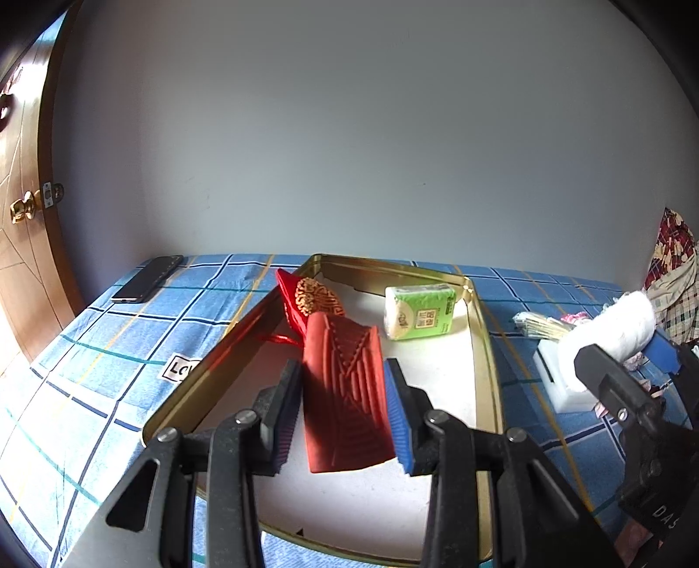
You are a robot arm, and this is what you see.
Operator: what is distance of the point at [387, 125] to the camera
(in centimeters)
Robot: The point at [387, 125] lies at roughly 33.9 centimeters from the camera.
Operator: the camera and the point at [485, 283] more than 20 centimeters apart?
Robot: yes
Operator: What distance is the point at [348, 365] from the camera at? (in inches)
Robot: The point at [348, 365] has a depth from the camera of 4.6 inches.
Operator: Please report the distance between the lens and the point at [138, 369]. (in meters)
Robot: The distance from the camera to the point at [138, 369] is 0.205 meters.
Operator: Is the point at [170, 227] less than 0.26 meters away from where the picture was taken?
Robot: no
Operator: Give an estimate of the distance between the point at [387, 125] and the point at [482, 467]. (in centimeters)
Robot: The segment joining the point at [387, 125] and the point at [482, 467] has a length of 42.1 centimeters.
